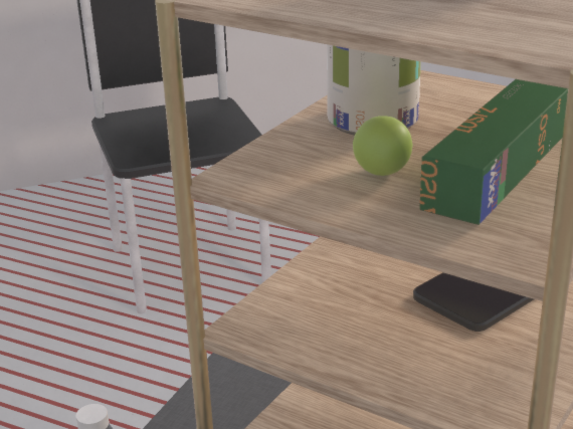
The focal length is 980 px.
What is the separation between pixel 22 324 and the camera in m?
2.803

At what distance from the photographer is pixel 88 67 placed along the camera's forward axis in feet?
9.409

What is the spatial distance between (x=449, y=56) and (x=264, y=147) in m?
0.244

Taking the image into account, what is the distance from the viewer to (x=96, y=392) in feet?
8.259

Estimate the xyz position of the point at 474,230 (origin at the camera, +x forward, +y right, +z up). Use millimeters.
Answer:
(641, 123, -10)

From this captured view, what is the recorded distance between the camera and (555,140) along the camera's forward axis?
2.458 feet

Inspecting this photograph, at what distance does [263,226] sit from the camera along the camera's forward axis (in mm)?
2834

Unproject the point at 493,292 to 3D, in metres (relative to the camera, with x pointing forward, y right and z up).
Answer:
(0.804, 0.170, -0.064)

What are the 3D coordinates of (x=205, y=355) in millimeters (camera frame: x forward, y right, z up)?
(782, -65, -112)

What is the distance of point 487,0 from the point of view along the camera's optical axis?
630mm

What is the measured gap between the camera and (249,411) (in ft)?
3.684

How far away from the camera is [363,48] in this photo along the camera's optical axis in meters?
0.580

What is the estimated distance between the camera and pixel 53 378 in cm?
257.5
